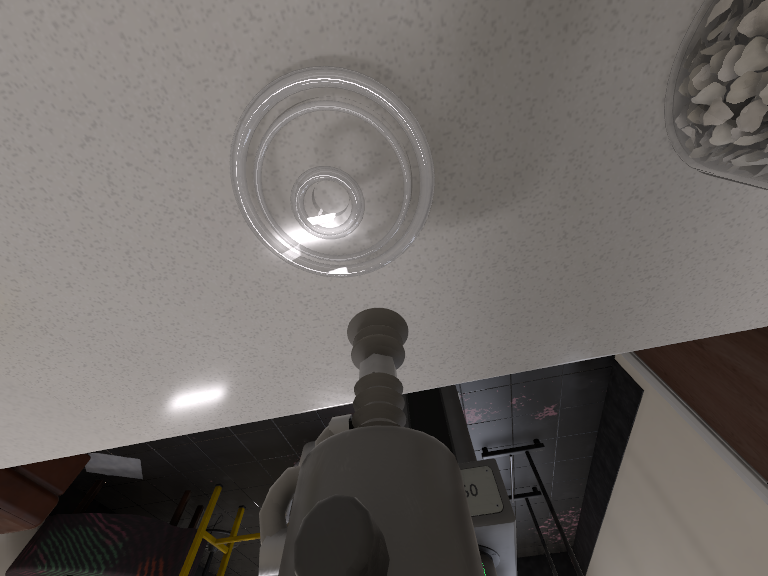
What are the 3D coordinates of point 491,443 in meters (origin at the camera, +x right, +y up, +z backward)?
(0.677, -0.980, -1.912)

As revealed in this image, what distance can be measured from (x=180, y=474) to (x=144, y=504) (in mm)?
557

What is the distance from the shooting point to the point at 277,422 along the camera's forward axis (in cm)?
174.0

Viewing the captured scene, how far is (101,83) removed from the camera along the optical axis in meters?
0.146

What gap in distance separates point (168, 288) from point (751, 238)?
1.276 feet

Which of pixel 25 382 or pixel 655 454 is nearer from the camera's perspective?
pixel 25 382

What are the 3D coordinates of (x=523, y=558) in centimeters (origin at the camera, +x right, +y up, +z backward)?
(134.8, -261.5, -293.3)

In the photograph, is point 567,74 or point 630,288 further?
point 630,288

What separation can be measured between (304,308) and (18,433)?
317 mm

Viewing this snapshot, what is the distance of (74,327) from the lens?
0.727ft

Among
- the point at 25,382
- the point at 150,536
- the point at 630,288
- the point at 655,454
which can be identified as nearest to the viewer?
the point at 630,288

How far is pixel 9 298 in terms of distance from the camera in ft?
0.680

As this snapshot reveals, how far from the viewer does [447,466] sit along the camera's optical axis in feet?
0.214

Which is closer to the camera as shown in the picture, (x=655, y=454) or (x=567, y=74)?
(x=567, y=74)

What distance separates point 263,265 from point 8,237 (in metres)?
0.151

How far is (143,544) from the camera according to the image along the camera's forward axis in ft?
5.704

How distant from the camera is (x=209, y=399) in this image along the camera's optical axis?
0.267m

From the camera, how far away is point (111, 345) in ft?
0.759

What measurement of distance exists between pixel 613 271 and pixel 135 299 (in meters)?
0.331

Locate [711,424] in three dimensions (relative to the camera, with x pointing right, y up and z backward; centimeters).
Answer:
(115.2, -48.0, -106.8)

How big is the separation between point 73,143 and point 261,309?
13.2 cm

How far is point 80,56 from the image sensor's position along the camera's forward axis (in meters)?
0.140

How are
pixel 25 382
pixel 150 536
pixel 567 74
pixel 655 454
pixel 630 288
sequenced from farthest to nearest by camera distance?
1. pixel 150 536
2. pixel 655 454
3. pixel 25 382
4. pixel 630 288
5. pixel 567 74
